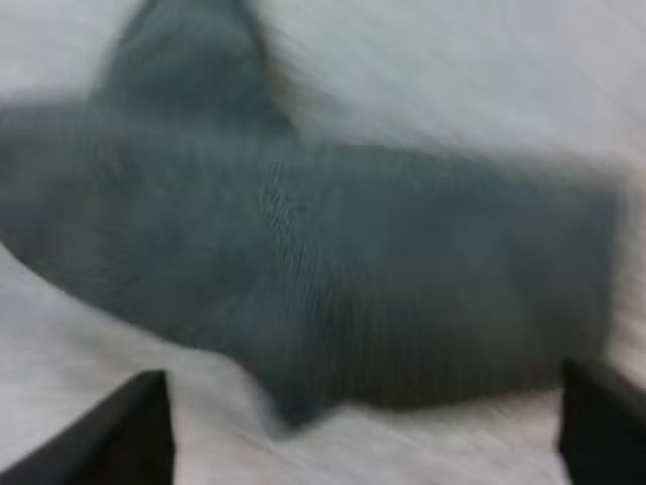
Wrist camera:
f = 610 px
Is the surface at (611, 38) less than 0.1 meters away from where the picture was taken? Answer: nope
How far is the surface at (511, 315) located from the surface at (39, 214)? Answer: ~0.218 meters
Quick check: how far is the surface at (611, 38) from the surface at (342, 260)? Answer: ~0.144 meters
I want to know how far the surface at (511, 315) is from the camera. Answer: ~0.247 meters
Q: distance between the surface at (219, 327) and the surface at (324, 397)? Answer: ~0.054 meters
